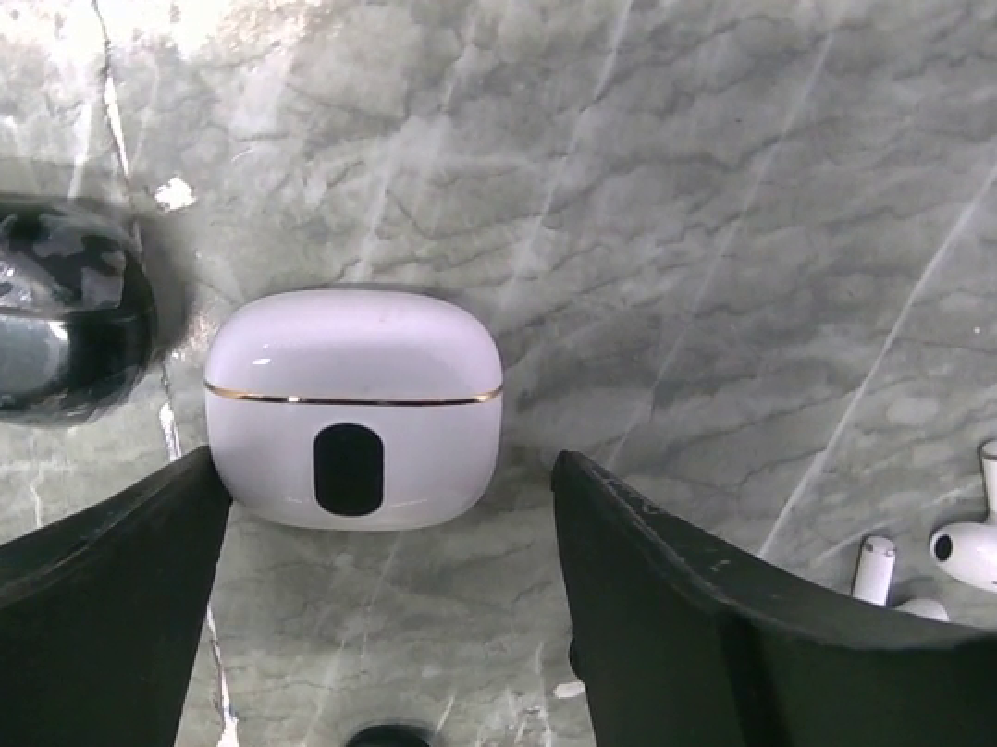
Input: How wide is the white charging case, so I know how far to open the claw? Answer in centimetres.
Output: 5.1
Input: Work out which of the white charging case and the small white earbud at (970,550) is closer to the camera.
Output: white charging case
